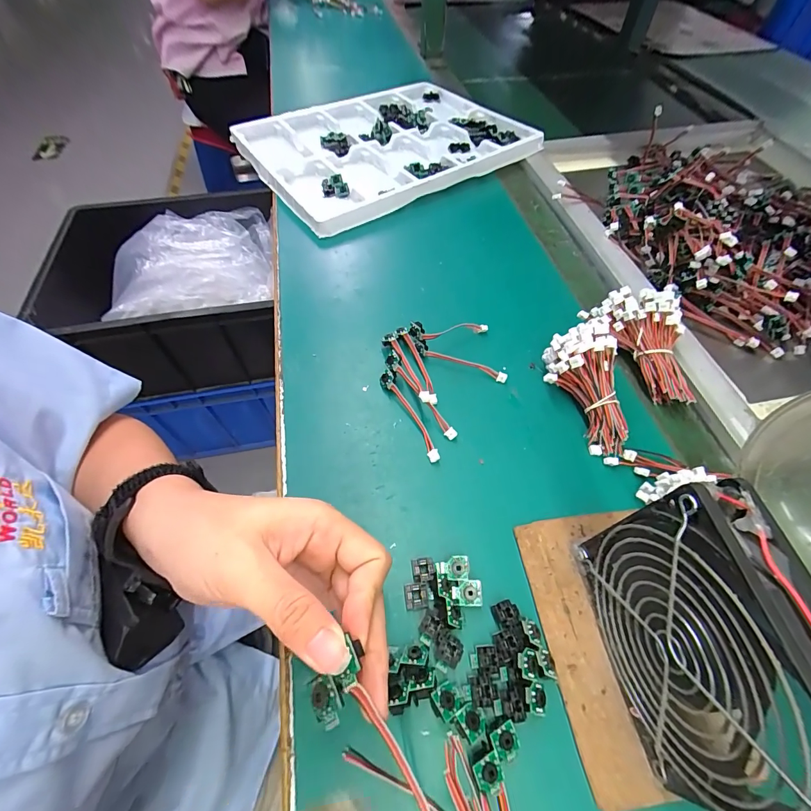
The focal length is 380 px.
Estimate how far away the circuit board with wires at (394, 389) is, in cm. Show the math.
Opposite edges: (383, 373), (437, 461)
True size ≈ 8.5 cm
Apparent size = √((437 − 383)² + (461 − 373)²) = 103 px
Depth = focal length × true size ÷ apparent size = 380 × 8.5 ÷ 103 = 31.4 cm
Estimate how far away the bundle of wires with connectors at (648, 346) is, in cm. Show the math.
Opposite edges: (668, 285), (668, 403)
True size ≈ 10.4 cm
Apparent size = 403 − 285 = 118 px
Depth = focal length × true size ÷ apparent size = 380 × 10.4 ÷ 118 = 33.5 cm
